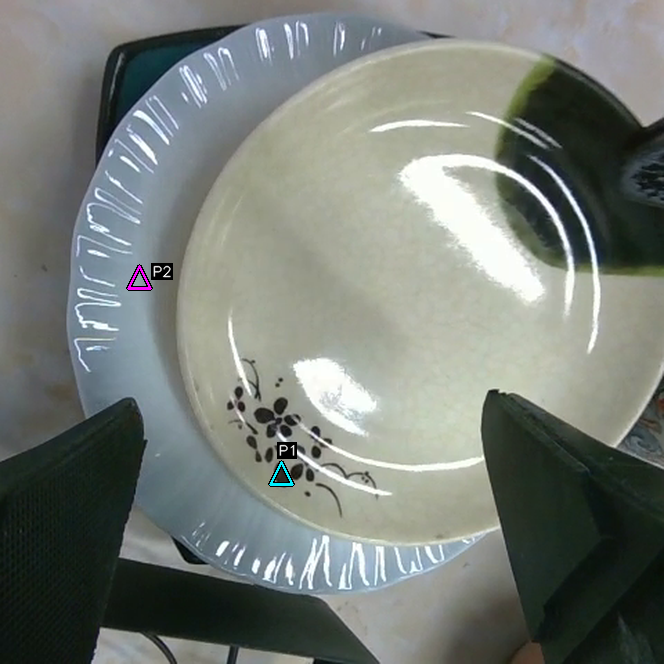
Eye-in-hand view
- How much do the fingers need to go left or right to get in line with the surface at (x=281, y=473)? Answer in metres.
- Left: 0.011 meters
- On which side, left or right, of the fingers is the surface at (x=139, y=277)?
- Left
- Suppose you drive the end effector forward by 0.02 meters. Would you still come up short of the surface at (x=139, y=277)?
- Yes
